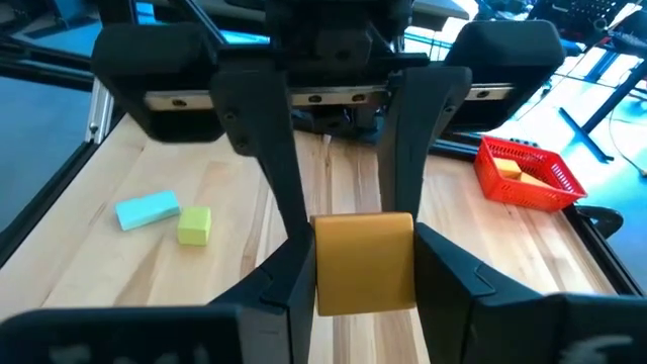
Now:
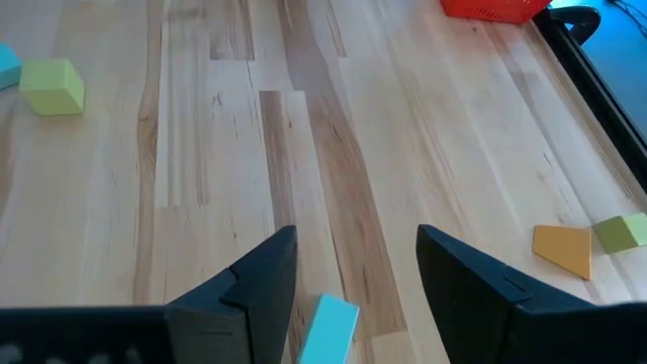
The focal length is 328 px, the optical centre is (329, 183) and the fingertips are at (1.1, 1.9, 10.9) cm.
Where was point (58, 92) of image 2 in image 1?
[199, 231]
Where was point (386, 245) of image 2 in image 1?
out of view
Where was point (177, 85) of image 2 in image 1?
[273, 233]
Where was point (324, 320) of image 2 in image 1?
out of view
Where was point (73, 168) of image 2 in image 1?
[191, 287]
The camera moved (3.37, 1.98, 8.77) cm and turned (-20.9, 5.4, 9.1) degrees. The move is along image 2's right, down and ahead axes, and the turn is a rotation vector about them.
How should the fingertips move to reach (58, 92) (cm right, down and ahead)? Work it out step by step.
Match in image 1: (199, 231)
Lens distortion: small
With the camera's turn undone = (199, 231) rotated by (20.9, -5.4, -9.1) degrees = (161, 134)
Shift in x = 161 − 58 = 103 px
Pixels from centre = 161 − 329 = -168 px
Depth = (focal length × move right − pixels from centre × move ahead) ÷ shift = (328 × 3.37 − (-168) × 8.77) ÷ 103 = (1105.36 − (-1473.36)) ÷ 103 = 2578.72 ÷ 103 = 25.0 cm
Right of the camera ≈ -21.1 cm
Down from the camera ≈ -7.1 cm
Offset = (right, down, depth) − fingertips = (-21.1, -7.1, 25.0) − (1.1, 1.9, 10.9) = (-22.2, -9.0, 14.1) cm
Between the fingers? no
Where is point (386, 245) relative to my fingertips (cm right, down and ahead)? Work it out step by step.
Match in image 1: out of view, so can't triangulate
Depth ≈ 27.1 cm
Right of the camera = (x − centre x) × depth ÷ focal length = (386 − 329) × 27.1 ÷ 328 = 4.7 cm
Down from the camera = (y − centre y) × depth ÷ focal length = (245 − 183) × 27.1 ÷ 328 = 5.1 cm
Offset = (right, down, depth) − fingertips = (4.7, 5.1, 27.1) − (1.1, 1.9, 10.9) = (3.6, 3.2, 16.2) cm
Between the fingers? no
